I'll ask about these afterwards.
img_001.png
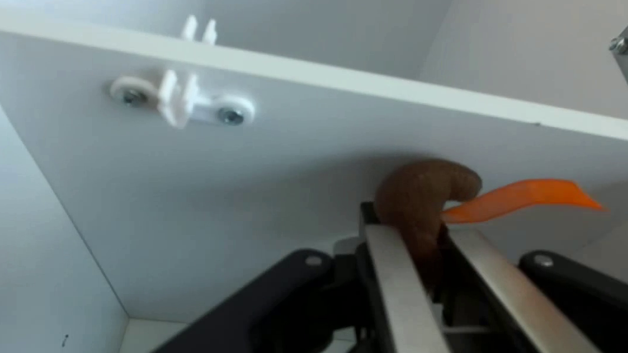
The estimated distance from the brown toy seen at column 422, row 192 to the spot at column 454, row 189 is 18 millimeters.
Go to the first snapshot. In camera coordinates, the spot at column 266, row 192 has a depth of 176 millimeters.
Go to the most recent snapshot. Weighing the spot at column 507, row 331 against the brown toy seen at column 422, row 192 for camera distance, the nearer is the spot at column 507, row 331.
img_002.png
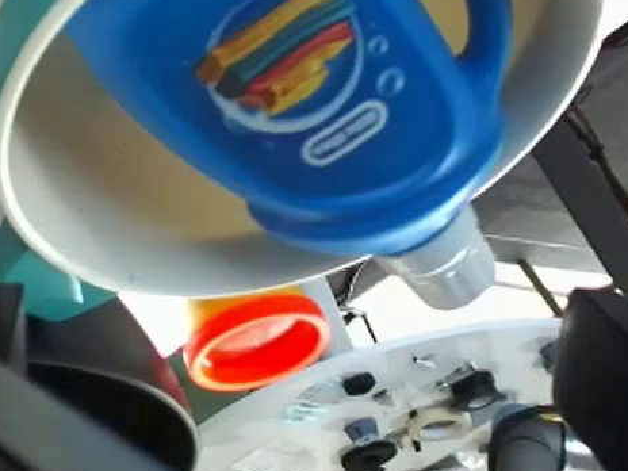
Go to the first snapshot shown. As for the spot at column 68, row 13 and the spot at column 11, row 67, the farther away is the spot at column 68, row 13.
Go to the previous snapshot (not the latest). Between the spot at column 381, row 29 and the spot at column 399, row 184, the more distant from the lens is the spot at column 381, row 29.
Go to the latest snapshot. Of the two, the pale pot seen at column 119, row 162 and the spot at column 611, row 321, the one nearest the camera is the spot at column 611, row 321.
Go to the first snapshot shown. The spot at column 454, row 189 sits 147 millimeters from the camera.
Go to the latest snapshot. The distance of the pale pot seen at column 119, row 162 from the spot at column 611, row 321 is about 109 millimeters.
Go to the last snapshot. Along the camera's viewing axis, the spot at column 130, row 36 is 169 millimeters out.
